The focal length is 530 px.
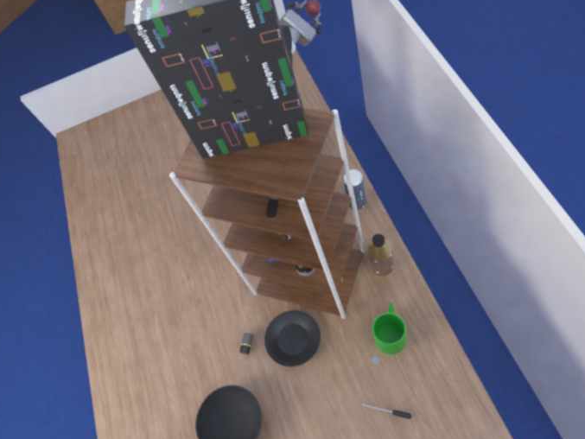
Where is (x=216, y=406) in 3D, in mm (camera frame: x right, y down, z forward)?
(-185, 456, 1301)

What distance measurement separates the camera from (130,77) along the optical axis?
1834 mm

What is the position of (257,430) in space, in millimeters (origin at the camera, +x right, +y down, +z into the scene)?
(-81, 491, 1244)

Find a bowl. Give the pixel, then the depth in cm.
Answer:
(228, 422), 129.0 cm

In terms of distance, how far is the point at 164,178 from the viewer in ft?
5.613

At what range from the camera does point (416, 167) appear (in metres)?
2.000

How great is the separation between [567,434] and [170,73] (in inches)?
61.90

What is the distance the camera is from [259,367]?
1.344 meters

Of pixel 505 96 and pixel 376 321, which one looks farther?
pixel 505 96

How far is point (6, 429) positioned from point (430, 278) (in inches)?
68.25

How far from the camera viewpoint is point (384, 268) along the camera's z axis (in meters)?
1.356

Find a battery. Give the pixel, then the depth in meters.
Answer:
(246, 343), 1.356 meters

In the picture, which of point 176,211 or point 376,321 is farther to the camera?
point 176,211

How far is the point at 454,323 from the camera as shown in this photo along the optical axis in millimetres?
1917

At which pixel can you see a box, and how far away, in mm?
(221,61), 770 mm

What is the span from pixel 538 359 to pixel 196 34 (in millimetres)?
1394

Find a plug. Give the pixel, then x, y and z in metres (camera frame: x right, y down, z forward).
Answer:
(272, 207), at (-0.039, -0.023, 1.032)

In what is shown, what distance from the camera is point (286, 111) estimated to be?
87.6 centimetres

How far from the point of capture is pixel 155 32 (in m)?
0.714

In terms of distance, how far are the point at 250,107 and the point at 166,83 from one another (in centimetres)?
13.9

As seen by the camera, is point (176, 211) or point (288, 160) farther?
point (176, 211)
